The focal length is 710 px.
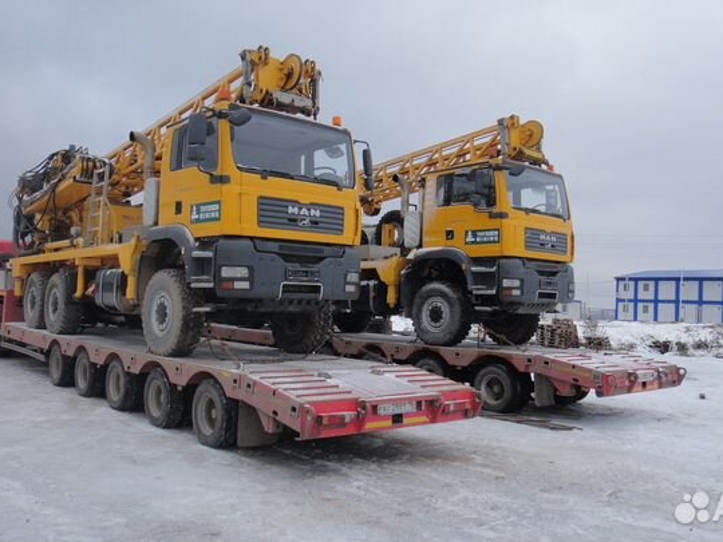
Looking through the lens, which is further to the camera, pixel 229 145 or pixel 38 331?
pixel 38 331

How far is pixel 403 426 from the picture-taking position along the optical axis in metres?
6.39

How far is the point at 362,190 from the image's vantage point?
8.75 metres

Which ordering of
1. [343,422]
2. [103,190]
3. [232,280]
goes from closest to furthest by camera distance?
1. [343,422]
2. [232,280]
3. [103,190]

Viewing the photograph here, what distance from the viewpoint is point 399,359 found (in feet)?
36.4

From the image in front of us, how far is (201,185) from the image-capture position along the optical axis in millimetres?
7673

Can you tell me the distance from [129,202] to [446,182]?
17.4ft

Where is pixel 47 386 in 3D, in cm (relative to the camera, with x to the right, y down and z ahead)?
(-494, 181, 1093)

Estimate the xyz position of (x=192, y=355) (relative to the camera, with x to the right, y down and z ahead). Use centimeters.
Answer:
(-199, 99, 825)

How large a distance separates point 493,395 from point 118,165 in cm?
707

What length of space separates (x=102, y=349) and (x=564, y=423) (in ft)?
20.1

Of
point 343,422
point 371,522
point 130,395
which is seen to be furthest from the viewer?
point 130,395

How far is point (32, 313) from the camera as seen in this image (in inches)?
492

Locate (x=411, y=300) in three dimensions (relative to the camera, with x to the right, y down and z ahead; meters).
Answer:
(0.83, 0.49, 11.74)

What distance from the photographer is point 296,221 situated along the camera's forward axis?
775 centimetres

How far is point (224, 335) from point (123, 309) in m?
3.47

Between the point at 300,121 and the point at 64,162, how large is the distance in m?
6.81

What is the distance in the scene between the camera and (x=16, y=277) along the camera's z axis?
13543 mm

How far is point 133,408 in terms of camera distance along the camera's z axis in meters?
8.80

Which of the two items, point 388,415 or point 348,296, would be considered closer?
point 388,415

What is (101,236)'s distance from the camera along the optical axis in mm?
10946

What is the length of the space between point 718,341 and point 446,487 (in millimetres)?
20109

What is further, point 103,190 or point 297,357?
point 103,190
